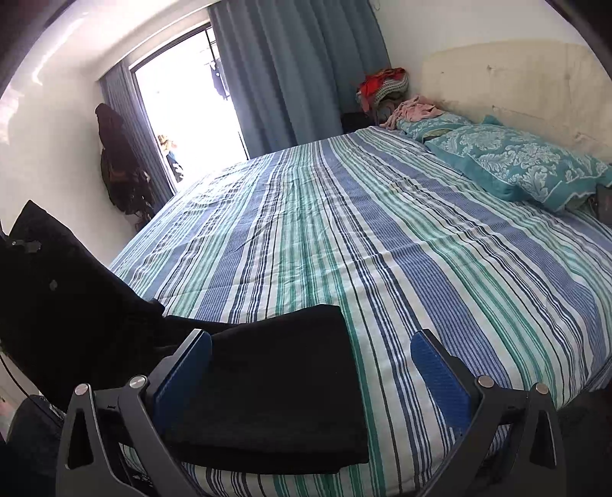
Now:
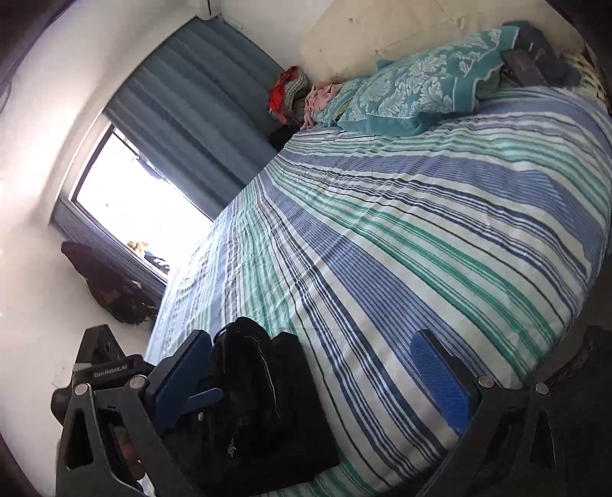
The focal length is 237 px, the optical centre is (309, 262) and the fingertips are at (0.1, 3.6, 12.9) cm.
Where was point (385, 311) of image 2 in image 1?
[452, 331]
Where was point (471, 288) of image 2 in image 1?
[523, 345]
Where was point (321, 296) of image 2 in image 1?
[387, 287]
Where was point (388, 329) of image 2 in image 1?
[453, 348]
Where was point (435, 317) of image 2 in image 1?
[494, 356]
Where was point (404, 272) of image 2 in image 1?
[474, 307]
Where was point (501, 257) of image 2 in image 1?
[547, 334]
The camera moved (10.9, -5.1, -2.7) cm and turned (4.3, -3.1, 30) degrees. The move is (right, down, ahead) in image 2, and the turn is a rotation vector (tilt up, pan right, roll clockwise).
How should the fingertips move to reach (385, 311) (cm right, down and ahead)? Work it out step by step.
Same point in image 1: (452, 331)
Lens distortion: too large to triangulate
Estimated depth ~ 22.7 cm
Right of the camera ~ 7.8 cm
Down from the camera ~ 4.9 cm
From the fingertips = (right, down, depth) - fingertips = (7.8, 4.9, 22.7) - (0.1, 3.6, 12.9) = (7.7, 1.3, 9.8) cm
Is that point where the fingertips would close? no
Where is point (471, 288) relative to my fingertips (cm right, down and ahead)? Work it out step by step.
Same point in image 1: (523, 345)
Lens distortion: too large to triangulate
Estimated depth ~ 16.8 cm
Right of the camera ~ 14.0 cm
Down from the camera ~ 2.2 cm
From the fingertips = (right, down, depth) - fingertips = (14.0, 2.2, 16.8) - (0.1, 3.6, 12.9) = (13.9, -1.4, 3.9) cm
Is that point where the fingertips would close? no
